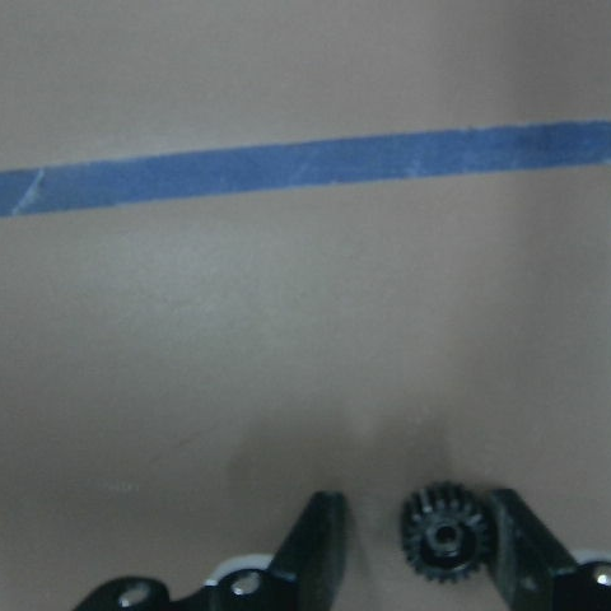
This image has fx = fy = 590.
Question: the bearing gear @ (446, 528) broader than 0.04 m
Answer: No.

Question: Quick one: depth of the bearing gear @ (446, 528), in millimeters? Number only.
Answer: 146

